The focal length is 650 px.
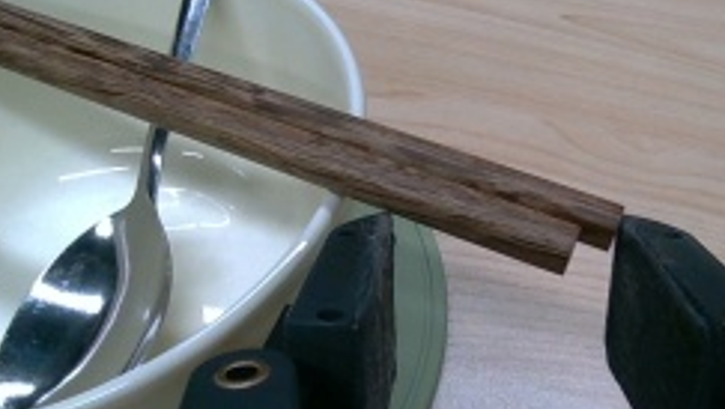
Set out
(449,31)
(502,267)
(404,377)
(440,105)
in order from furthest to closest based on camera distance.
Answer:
(449,31)
(440,105)
(502,267)
(404,377)

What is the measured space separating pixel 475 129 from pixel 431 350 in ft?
0.280

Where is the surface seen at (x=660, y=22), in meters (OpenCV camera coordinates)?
(0.118, -0.073, 0.248)

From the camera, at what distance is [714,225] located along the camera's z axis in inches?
7.25

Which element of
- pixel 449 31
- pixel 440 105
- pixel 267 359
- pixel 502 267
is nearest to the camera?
pixel 267 359

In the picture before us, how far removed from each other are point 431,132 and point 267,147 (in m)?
0.122

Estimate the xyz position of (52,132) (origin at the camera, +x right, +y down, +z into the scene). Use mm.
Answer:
(-78, -18, 179)

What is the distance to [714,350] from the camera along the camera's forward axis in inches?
2.62

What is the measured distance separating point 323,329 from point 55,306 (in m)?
0.093

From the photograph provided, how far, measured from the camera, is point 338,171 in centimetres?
9.8

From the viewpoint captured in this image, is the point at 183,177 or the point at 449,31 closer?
the point at 183,177

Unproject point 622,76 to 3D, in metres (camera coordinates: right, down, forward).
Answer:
(0.095, -0.047, 0.229)

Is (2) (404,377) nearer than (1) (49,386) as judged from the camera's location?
No

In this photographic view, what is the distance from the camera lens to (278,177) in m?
0.175

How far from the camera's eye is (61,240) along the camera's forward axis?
17.9 centimetres

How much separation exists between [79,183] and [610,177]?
0.504 feet

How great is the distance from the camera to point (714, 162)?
0.200 meters

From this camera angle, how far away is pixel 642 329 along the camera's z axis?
0.278ft

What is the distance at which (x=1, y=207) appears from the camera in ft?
0.578

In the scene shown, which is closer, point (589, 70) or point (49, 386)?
point (49, 386)

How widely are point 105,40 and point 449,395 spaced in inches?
4.18

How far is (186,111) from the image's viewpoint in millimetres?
106

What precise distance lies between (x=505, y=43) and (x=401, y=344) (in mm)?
134
